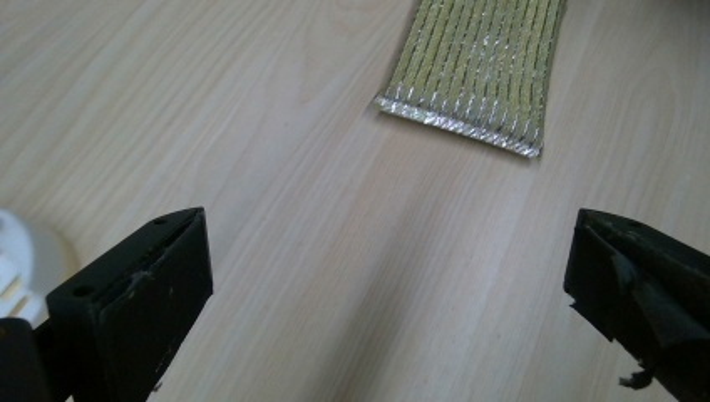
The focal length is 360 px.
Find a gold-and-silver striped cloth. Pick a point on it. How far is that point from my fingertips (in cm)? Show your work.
Where the fingertips would meet: at (386, 225), depth: about 11.4 cm
Gold-and-silver striped cloth: at (466, 87), depth: about 21.5 cm
Forward = object depth - fingertip depth = 21.5 - 11.4 = 10.1 cm
Right of the fingertips: about 5.6 cm
Down from the fingertips: about -7.5 cm
Total distance = sqrt(forward^2 + right^2 + down^2) = sqrt(10.1^2 + 5.6^2 + (-7.5)^2) = 13.8 cm
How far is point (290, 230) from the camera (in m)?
0.183
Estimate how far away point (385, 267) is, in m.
0.180
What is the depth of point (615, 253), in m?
0.074
